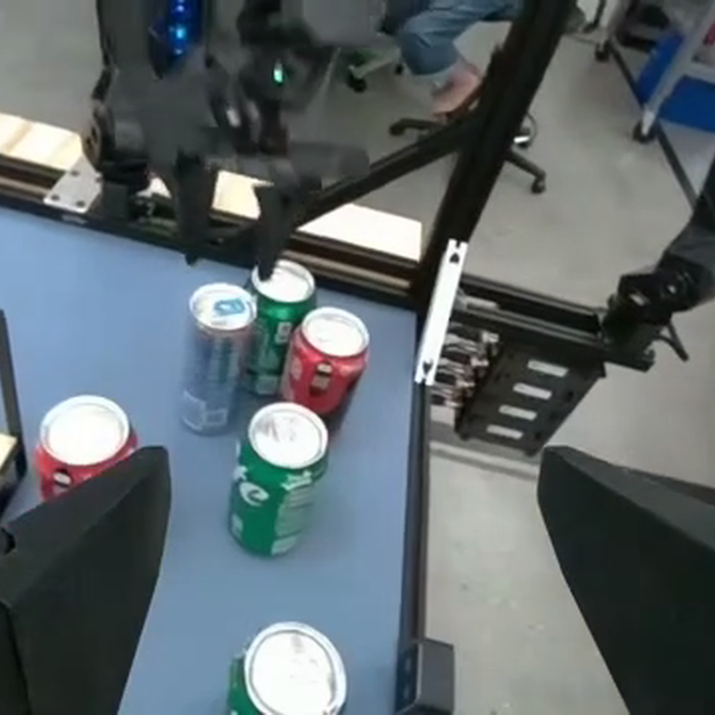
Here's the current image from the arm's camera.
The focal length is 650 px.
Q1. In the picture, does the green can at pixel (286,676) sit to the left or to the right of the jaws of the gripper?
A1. Left.

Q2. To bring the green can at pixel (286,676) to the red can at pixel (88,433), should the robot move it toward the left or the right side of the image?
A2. Left.

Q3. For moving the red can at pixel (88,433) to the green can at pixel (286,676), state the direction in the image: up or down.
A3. Down.

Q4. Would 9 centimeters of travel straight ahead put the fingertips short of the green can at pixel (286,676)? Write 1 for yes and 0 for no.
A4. 1

